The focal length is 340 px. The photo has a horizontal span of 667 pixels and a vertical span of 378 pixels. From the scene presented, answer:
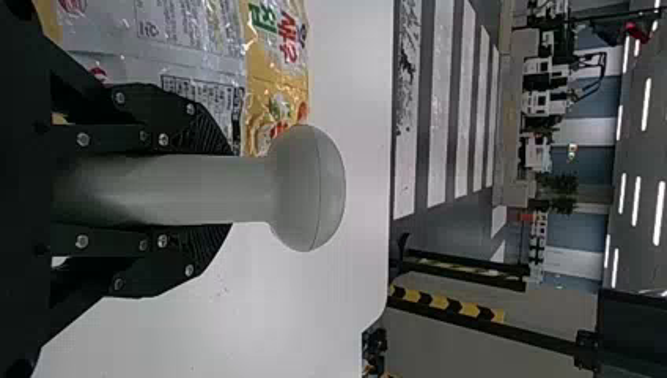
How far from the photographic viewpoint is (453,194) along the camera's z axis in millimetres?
3891

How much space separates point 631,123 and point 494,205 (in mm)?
6689

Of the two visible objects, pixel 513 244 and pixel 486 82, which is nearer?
pixel 486 82

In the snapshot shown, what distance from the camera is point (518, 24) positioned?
591.9cm

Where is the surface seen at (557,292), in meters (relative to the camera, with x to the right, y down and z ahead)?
(1.585, 0.758, 2.455)

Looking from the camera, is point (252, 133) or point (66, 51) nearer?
point (66, 51)

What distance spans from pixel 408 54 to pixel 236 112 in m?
2.552

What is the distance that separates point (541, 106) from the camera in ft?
26.143

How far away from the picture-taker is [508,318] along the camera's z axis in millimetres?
2074

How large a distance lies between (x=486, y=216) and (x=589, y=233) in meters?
8.946

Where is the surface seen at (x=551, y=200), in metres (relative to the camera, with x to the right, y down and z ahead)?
(7.889, 0.494, 12.606)

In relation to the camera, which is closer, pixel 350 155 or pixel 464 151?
pixel 350 155

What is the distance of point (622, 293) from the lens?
3.977 feet

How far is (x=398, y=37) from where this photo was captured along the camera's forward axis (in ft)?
7.855

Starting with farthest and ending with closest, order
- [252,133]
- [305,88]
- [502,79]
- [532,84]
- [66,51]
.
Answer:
[532,84] → [502,79] → [305,88] → [252,133] → [66,51]

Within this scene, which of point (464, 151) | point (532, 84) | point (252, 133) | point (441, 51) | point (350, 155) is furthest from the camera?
point (532, 84)

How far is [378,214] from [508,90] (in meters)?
6.661

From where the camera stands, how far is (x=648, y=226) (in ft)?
23.420

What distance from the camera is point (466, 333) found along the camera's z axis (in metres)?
2.155

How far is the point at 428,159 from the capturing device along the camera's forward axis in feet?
10.130

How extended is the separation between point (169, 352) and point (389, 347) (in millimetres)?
2392

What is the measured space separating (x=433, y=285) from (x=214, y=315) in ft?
7.663

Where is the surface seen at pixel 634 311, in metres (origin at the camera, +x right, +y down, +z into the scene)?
(1.023, 0.428, 1.173)
